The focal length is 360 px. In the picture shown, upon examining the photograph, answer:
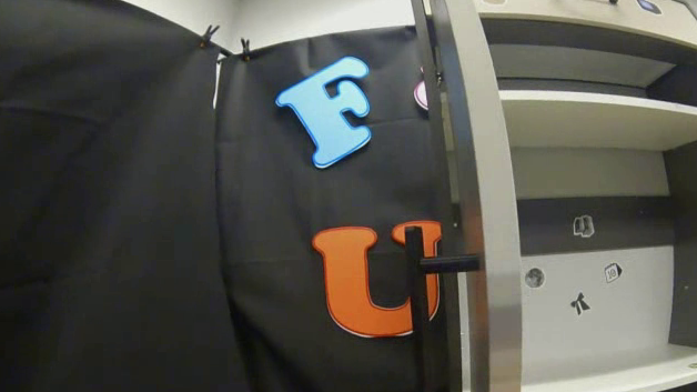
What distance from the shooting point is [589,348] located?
20.09 inches

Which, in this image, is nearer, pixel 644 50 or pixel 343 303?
pixel 644 50

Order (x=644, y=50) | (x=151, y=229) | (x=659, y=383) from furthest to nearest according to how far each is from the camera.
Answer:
(x=151, y=229)
(x=644, y=50)
(x=659, y=383)

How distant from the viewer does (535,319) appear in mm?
555

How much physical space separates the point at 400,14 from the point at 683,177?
0.885m

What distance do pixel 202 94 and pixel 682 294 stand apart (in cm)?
123.3

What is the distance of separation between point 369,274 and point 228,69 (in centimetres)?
79.7

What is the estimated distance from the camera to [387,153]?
852 mm

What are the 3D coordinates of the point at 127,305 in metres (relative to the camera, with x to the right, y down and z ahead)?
(-0.459, 0.214, 0.588)

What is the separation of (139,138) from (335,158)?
0.474 meters

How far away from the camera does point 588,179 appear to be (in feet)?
1.880

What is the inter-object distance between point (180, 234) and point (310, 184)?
337 millimetres

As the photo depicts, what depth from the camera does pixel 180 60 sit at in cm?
81.1

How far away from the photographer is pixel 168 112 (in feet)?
2.529

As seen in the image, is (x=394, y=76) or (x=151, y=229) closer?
(x=151, y=229)

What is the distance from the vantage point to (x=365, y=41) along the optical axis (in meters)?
0.935

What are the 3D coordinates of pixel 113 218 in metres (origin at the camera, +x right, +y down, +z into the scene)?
(-0.480, 0.018, 0.613)

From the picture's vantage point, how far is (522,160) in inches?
24.05

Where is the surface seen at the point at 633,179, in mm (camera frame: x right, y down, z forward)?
(554, -76, 546)

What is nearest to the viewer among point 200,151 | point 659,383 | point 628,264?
point 659,383

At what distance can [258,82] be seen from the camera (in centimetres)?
96.9

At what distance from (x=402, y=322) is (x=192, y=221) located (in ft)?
1.848
